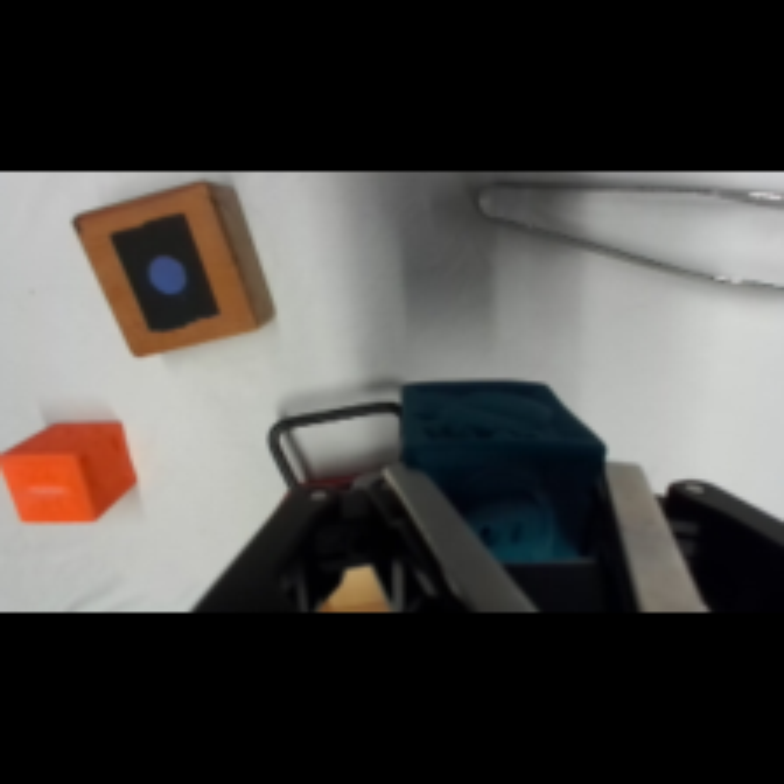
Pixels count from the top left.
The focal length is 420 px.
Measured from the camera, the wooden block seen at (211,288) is 257 millimeters away.
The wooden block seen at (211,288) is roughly 90 millimeters across.
